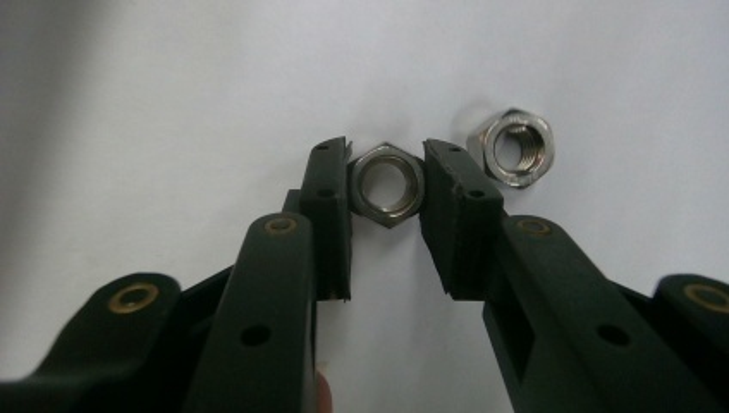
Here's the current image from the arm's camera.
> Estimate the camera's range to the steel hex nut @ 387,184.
The steel hex nut @ 387,184 sits about 10 centimeters away.
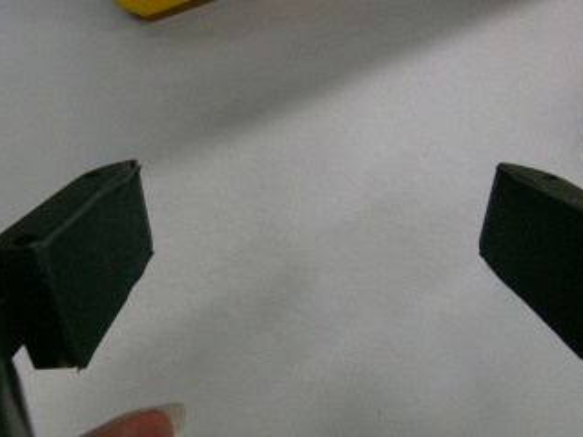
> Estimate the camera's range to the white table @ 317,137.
The white table @ 317,137 sits about 18 centimeters away.
